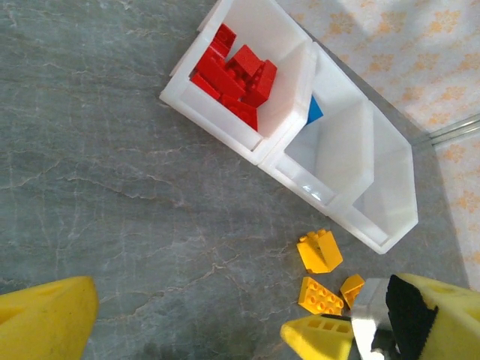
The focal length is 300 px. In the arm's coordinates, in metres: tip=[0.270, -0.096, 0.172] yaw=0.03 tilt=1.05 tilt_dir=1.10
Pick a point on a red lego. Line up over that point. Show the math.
Red lego: pixel (245, 112)
Spot straight below the gripper: (98, 300)
Offset right in the image ≈ 0.116 m
Offset up in the image ≈ 0.200 m
Image right, in the arm's axes = (cos(yaw), sin(yaw)) = (cos(0.03), sin(0.03)) = (1.000, 0.030)
Image up, in the arm's axes = (-sin(yaw), cos(yaw)) = (-0.030, 1.000)
Move = offset right × image right + offset up × image up = 0.116 × (1.000, 0.030) + 0.200 × (-0.030, 1.000) = (0.110, 0.203) m
New position = tip + move = (0.270, -0.096) + (0.110, 0.203) = (0.380, 0.107) m
Distance to move = √(0.110² + 0.203²) = 0.231 m
Lined up to begin with (within 0.02 m)? 0.231 ≥ 0.02, so no
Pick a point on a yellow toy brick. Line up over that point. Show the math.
Yellow toy brick: pixel (317, 247)
Spot straight below the gripper: (98, 300)
Offset right in the image ≈ 0.217 m
Offset up in the image ≈ 0.059 m
Image right, in the arm's axes = (cos(yaw), sin(yaw)) = (cos(0.03), sin(0.03)) = (1.000, 0.030)
Image up, in the arm's axes = (-sin(yaw), cos(yaw)) = (-0.030, 1.000)
Move = offset right × image right + offset up × image up = 0.217 × (1.000, 0.030) + 0.059 × (-0.030, 1.000) = (0.215, 0.066) m
New position = tip + move = (0.270, -0.096) + (0.215, 0.066) = (0.485, -0.030) m
Distance to move = √(0.215² + 0.066²) = 0.225 m
Lined up to begin with (within 0.02 m)? 0.225 ≥ 0.02, so no
